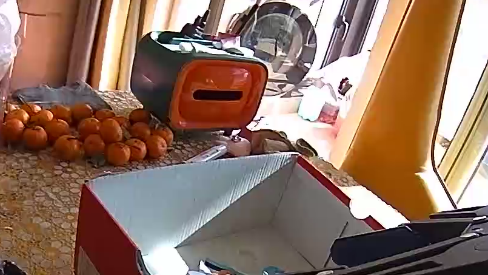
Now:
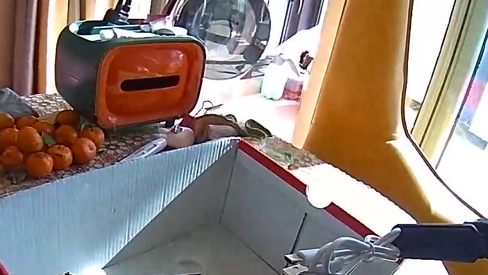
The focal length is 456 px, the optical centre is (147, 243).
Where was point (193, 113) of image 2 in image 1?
[250, 126]
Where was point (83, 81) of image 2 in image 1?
[159, 85]
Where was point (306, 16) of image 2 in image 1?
[349, 43]
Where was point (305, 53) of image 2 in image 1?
[344, 80]
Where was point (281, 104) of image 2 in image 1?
[317, 126]
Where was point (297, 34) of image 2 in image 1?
[339, 60]
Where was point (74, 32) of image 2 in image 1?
[155, 40]
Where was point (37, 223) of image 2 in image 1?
[135, 200]
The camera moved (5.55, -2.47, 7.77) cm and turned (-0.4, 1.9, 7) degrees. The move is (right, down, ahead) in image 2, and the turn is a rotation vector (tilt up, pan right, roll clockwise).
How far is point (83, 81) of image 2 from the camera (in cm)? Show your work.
Same point in image 1: (159, 85)
Lens distortion: too large to triangulate
Depth by eye ≈ 58.9 cm
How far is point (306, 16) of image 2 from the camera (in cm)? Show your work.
Same point in image 1: (349, 43)
Lens distortion: too large to triangulate
Depth by eye ≈ 241.3 cm
